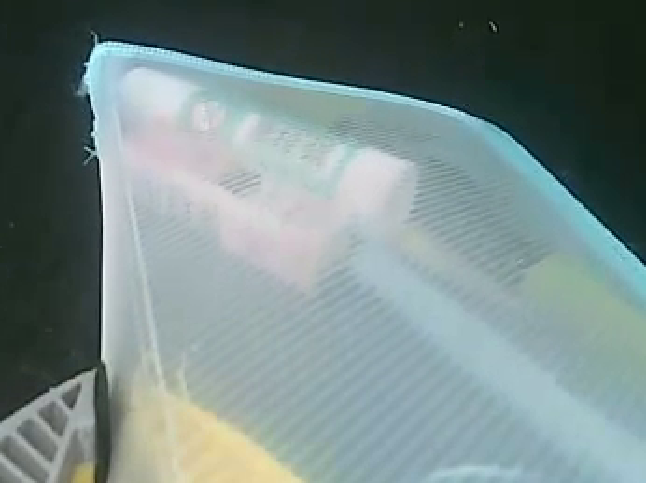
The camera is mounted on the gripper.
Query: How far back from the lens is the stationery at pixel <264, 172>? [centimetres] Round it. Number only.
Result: 24
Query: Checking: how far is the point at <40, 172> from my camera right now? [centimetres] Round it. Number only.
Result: 25
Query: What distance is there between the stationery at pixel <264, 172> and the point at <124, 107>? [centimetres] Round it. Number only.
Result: 5
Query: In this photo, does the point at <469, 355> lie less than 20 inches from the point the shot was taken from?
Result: yes
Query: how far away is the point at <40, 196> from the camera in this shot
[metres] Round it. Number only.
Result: 0.25
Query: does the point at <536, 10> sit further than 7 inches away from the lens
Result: yes
